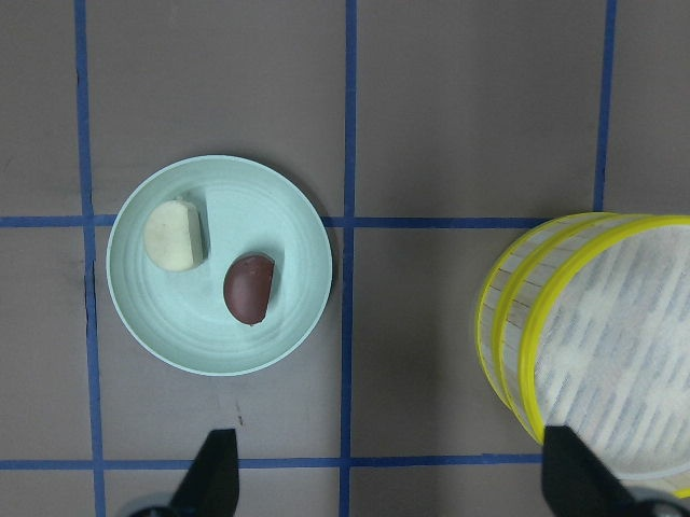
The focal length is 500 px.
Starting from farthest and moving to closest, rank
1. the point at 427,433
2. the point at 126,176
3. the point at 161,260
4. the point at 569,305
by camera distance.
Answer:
1. the point at 427,433
2. the point at 126,176
3. the point at 161,260
4. the point at 569,305

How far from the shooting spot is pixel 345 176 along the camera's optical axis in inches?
18.58

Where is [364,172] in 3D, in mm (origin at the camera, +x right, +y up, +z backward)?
(14, 80, -473)

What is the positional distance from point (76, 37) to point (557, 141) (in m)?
0.456

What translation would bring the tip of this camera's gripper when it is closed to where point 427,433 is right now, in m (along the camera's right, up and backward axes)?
(0.066, -0.119, -0.340)

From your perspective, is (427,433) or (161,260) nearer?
(161,260)

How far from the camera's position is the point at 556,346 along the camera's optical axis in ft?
1.332

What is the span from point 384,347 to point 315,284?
9.4cm

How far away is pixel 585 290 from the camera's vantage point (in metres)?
0.401

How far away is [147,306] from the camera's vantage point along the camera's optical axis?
46.7 centimetres

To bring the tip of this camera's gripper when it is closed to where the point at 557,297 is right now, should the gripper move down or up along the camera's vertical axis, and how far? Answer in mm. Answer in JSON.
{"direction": "up", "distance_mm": 26}

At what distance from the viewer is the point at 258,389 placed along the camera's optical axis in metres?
0.489

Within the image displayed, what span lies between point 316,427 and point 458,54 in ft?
1.260

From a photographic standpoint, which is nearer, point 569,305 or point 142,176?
point 569,305

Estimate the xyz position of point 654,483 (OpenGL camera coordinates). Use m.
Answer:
(0.257, -0.190, -0.418)

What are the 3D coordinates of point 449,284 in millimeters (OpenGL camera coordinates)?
(97, -27, -487)

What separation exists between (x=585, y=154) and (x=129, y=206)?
1.401 feet

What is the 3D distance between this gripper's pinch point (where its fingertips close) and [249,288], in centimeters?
29.2

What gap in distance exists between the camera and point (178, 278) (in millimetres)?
472

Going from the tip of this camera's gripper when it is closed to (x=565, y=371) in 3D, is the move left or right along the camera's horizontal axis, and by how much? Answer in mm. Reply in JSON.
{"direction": "right", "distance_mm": 165}

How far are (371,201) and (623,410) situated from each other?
28.2cm

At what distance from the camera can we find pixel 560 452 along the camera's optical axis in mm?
135

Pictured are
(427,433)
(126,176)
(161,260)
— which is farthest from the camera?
(427,433)

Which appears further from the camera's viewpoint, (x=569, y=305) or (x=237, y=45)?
(x=237, y=45)

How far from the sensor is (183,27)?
452 mm

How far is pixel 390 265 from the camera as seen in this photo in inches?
18.99

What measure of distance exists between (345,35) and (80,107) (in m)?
0.252
